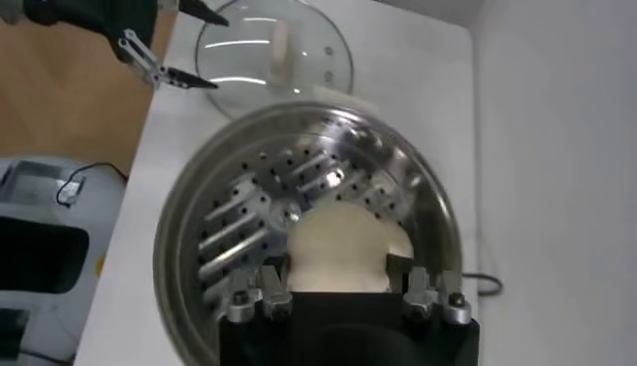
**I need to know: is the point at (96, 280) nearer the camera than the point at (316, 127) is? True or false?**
false

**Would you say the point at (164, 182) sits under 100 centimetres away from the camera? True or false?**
true

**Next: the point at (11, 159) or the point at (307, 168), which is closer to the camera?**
the point at (307, 168)

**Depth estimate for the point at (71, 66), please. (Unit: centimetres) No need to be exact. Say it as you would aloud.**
one hundred twenty-six centimetres

